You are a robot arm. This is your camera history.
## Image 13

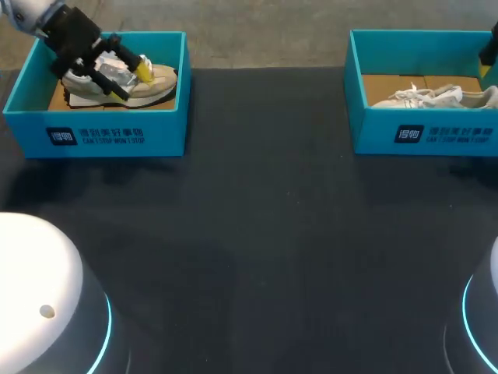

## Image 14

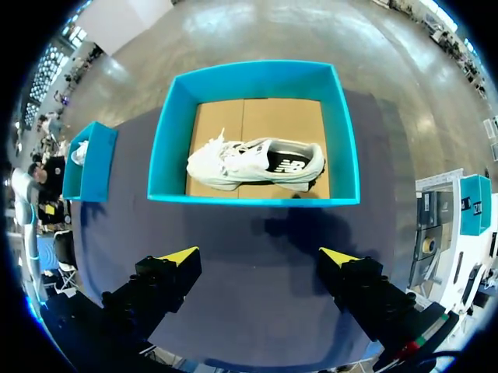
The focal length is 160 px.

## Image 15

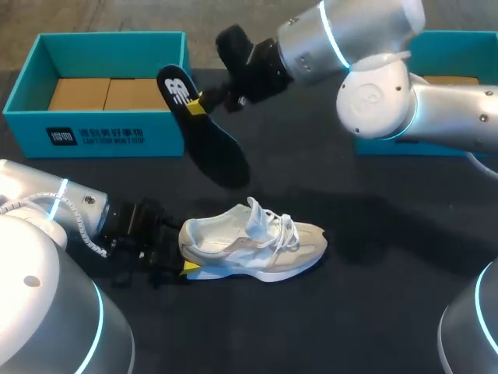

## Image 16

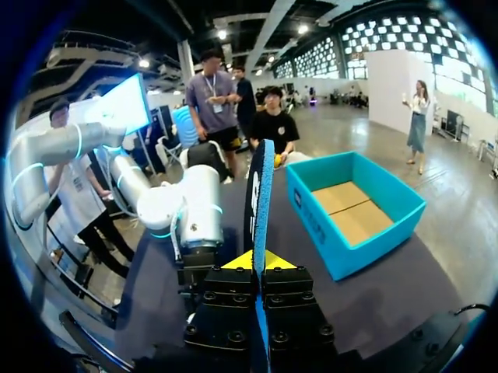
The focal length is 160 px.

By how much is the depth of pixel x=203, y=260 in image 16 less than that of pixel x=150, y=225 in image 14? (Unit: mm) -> 129 mm
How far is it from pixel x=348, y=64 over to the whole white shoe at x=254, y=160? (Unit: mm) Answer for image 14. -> Roughly 556 mm
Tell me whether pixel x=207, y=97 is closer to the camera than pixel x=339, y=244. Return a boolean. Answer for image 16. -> False
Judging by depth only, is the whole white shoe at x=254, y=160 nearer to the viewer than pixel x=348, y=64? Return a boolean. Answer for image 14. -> True
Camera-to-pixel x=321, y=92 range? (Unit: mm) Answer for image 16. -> Roughly 5890 mm
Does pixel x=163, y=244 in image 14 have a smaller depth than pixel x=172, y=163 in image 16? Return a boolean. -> True
